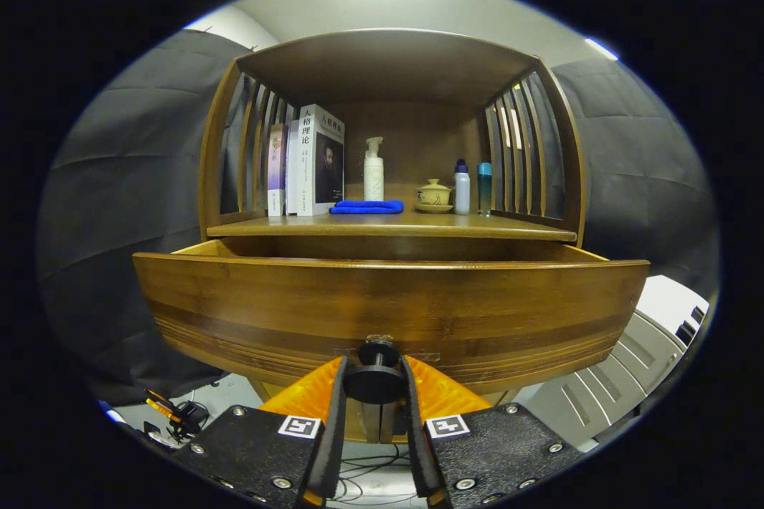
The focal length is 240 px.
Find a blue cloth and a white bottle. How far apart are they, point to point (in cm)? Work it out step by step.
Blue cloth: at (346, 206), depth ≈ 45.7 cm
White bottle: at (371, 162), depth ≈ 46.8 cm
Offset across the image ≈ 13.0 cm
Depth offset = 46.8 - 45.7 = 1.1 cm
Total distance = √(offset across the image² + depth offset²) = √(13.0² + 1.1²) = 13.0 cm
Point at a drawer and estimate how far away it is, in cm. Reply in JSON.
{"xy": [508, 309], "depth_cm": 12.6}
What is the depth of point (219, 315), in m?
0.150
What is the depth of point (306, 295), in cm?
13.4
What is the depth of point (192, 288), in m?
0.148
